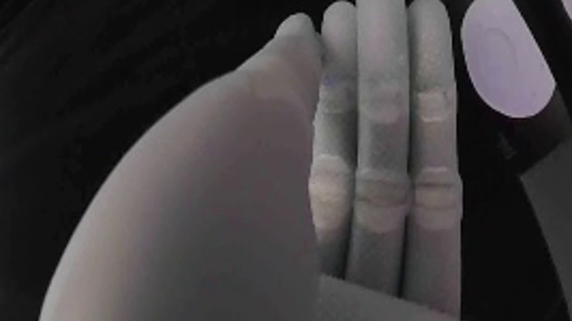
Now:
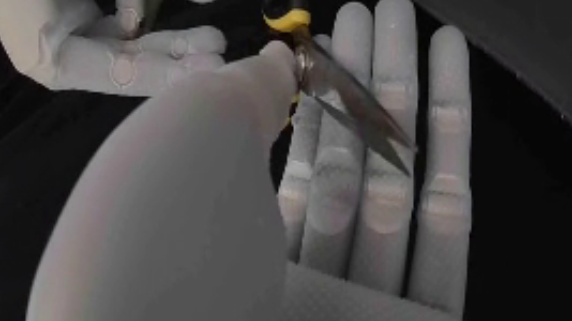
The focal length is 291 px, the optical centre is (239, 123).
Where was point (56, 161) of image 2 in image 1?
[84, 19]
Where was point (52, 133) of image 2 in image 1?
out of view
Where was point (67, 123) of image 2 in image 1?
out of view
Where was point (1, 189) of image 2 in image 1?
[31, 51]
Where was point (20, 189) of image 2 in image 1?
[51, 47]
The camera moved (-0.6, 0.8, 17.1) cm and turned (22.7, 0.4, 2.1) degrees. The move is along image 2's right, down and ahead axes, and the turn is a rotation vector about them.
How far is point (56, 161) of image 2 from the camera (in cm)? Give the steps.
Same point in image 1: (84, 19)
Lens distortion: too large to triangulate
Estimated depth ≈ 75.1 cm
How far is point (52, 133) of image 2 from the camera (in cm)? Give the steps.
Same point in image 1: out of view, so can't triangulate
Estimated depth ≈ 83.5 cm
